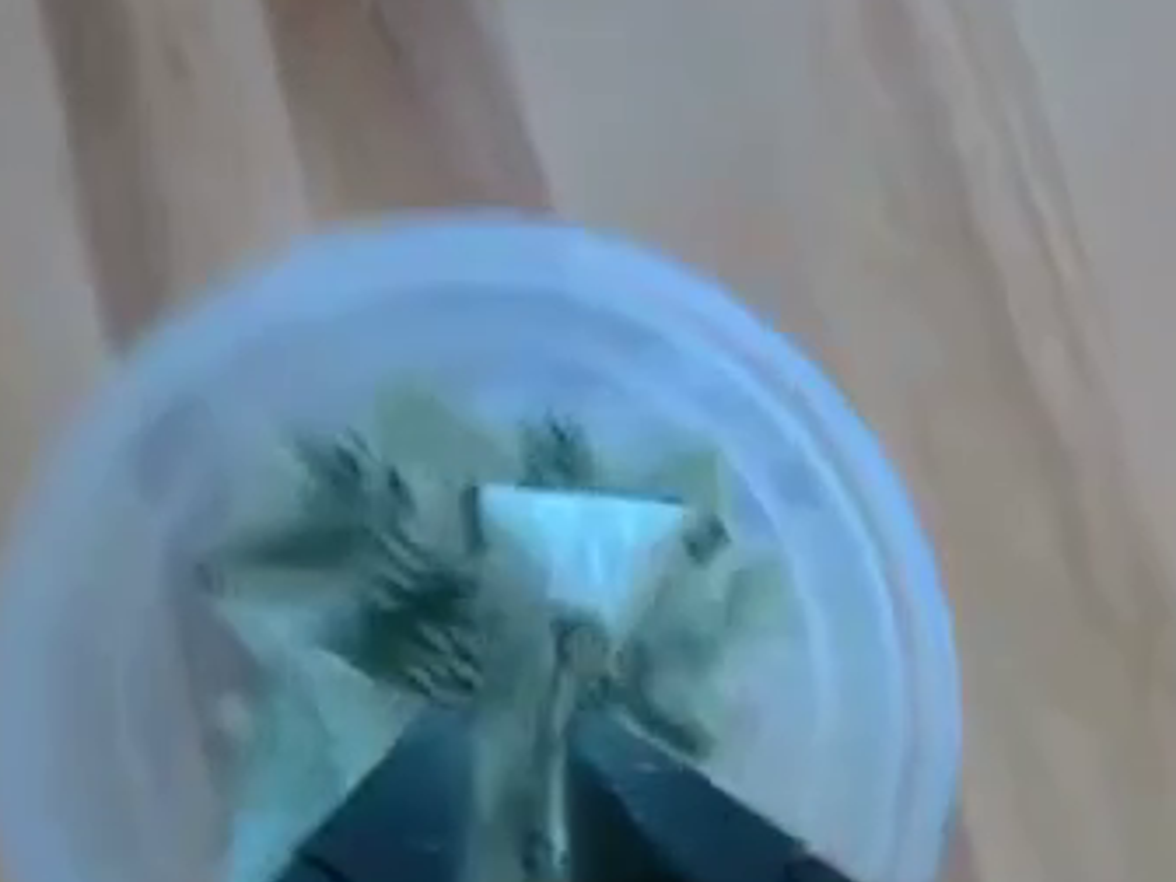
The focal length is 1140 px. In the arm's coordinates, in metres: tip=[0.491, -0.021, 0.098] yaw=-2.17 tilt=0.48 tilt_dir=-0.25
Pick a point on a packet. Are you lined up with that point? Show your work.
Packet: at (586, 565)
Spot straight below the gripper: (577, 710)
Error right in the image ~ 0.004 m
Error up in the image ~ 0.020 m
Image right, in the arm's axes = (cos(yaw), sin(yaw)) = (cos(-2.17), sin(-2.17)) = (-0.564, -0.826)
Image up, in the arm's axes = (-sin(yaw), cos(yaw)) = (0.826, -0.564)
Move = error right * image right + error up * image up = 0.004 * (-0.564, -0.826) + 0.020 * (0.826, -0.564) = (0.014, -0.015) m
Target = tip + move = (0.491, -0.021) + (0.014, -0.015) = (0.505, -0.036) m
Length of the move = sqrt(0.014**2 + (-0.015)**2) = 0.021 m
Lined up (within 0.02 m)? 0.021 >= 0.02, so no
